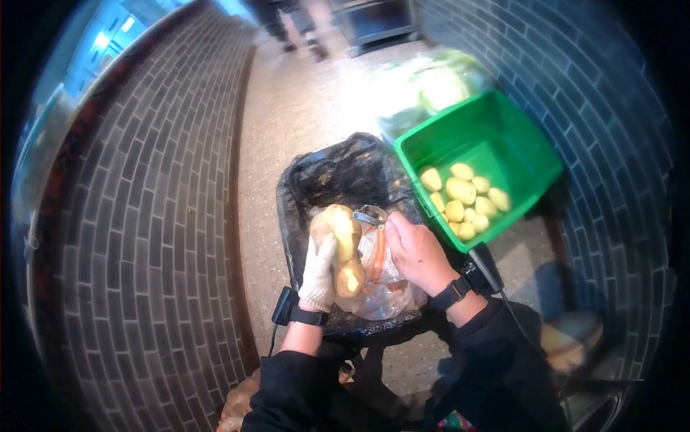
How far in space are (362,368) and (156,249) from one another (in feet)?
2.95

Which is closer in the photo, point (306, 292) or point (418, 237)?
point (418, 237)

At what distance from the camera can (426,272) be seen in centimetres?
26.2

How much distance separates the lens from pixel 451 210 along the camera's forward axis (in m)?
0.72

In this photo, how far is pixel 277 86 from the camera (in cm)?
136.5

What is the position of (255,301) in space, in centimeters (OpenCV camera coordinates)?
(-44.5, 39.8, 94.8)

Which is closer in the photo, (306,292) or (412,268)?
(412,268)

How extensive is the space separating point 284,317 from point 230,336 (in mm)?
692

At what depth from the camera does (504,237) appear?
714 mm

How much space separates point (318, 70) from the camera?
1.30 metres

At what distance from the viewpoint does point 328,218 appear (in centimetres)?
33.1

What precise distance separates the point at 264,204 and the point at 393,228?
35.23 inches

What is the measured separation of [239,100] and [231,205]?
3.012ft

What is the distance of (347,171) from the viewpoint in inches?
26.43

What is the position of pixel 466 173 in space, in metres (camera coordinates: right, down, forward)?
(0.447, -0.173, 0.738)

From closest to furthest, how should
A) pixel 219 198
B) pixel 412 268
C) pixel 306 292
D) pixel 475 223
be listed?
pixel 412 268, pixel 306 292, pixel 475 223, pixel 219 198

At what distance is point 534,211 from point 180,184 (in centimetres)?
154.7

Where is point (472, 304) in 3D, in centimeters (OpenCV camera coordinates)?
(16.1, 11.0, 23.7)

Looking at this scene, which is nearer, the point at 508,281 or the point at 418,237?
the point at 418,237

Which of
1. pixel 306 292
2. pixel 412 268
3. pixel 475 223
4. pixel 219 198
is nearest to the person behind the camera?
pixel 412 268

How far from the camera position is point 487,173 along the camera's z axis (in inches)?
28.17

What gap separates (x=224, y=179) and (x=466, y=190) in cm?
116.4

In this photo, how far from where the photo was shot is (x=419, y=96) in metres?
0.69
